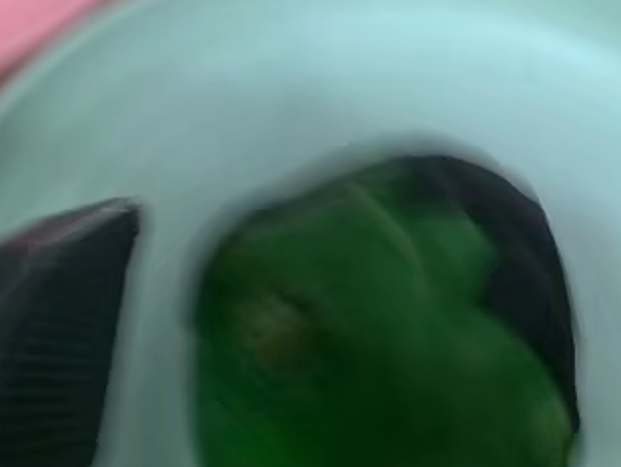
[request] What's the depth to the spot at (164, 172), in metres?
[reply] 0.154 metres
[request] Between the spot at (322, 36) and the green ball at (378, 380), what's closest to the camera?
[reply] The green ball at (378, 380)
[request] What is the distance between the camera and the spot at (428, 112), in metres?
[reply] 0.178 metres
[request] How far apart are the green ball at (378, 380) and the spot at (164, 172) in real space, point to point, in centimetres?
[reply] 7.9 centimetres
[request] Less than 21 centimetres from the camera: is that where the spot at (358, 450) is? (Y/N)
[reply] Y
